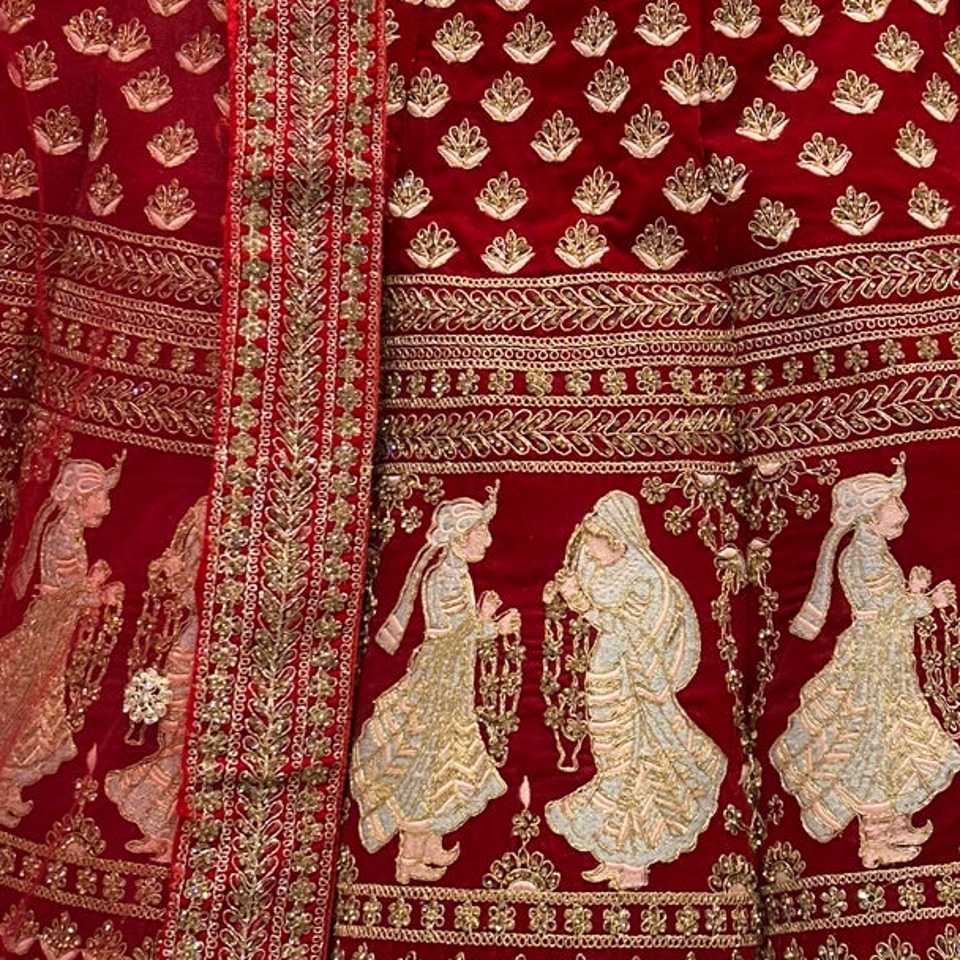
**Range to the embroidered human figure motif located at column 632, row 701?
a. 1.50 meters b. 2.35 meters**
a

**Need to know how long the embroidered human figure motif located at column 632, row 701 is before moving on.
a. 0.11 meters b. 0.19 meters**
b

